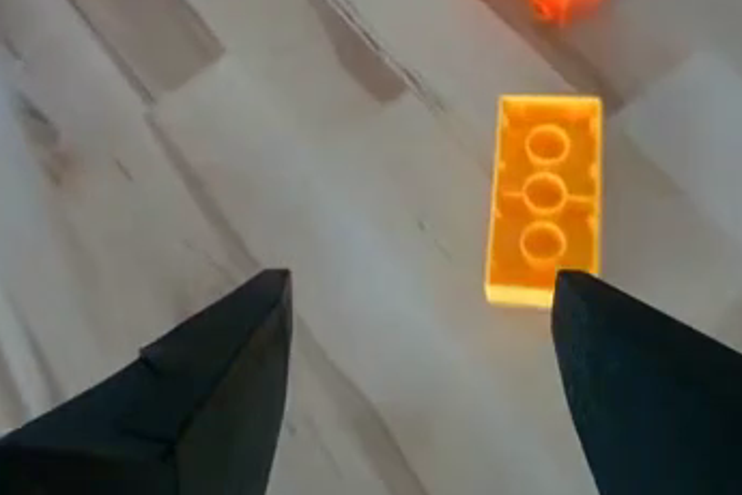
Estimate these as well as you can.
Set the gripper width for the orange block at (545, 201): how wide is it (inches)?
1.2 in or so.
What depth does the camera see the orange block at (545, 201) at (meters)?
About 0.213 m.
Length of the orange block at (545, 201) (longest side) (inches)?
2.6 in, roughly.
